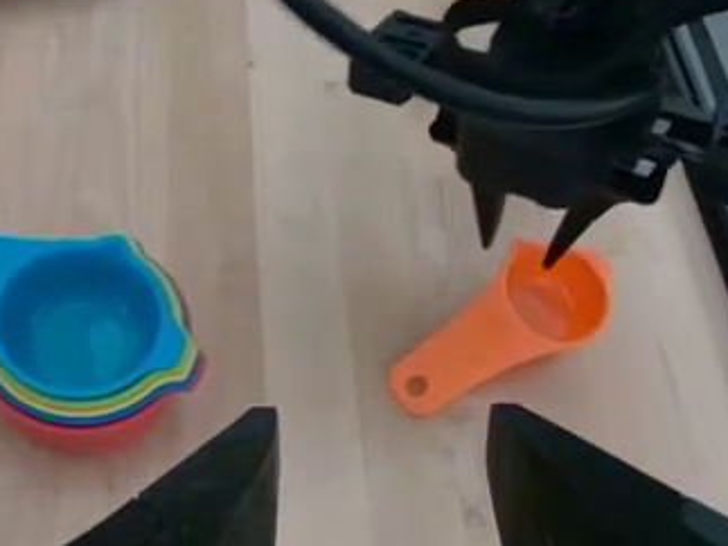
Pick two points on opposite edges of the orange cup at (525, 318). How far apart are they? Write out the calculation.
True size ≈ 12.4 cm
Endpoints: (431, 415), (589, 254)
Size in pixels = √((589 − 431)² + (415 − 254)²) = 226 px
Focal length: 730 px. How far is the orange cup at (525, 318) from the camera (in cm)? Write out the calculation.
Depth = focal length × true size / size in pixels = 730 × 12.4 / 226 = 40.1 cm
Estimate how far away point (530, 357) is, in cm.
36.8
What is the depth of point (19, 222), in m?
0.360
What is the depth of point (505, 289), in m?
0.382
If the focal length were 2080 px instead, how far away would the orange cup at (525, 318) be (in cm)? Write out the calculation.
Depth = focal length × true size / size in pixels = 2080 × 12.4 / 226 = 114.1 cm
